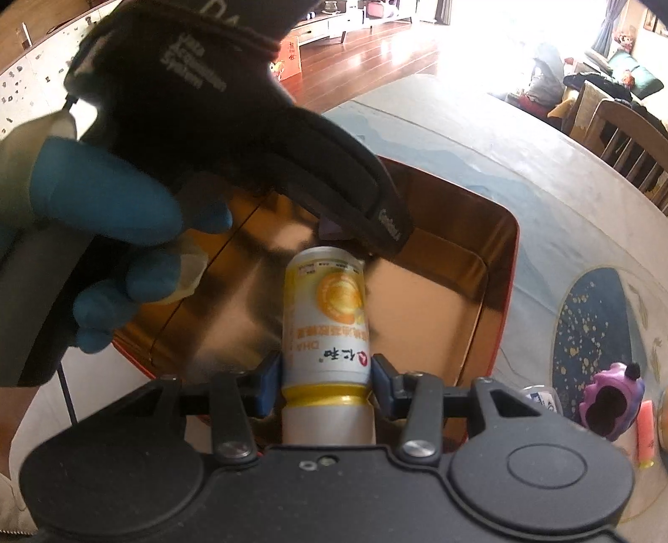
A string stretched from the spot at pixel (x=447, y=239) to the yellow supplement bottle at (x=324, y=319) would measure 13.1 cm.
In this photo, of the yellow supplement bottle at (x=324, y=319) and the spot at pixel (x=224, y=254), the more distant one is the spot at pixel (x=224, y=254).
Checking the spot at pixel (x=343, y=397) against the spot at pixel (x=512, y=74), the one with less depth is the spot at pixel (x=343, y=397).
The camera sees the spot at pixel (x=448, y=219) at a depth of 20.4 cm.
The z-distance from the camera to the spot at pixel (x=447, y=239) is 21.7 cm.
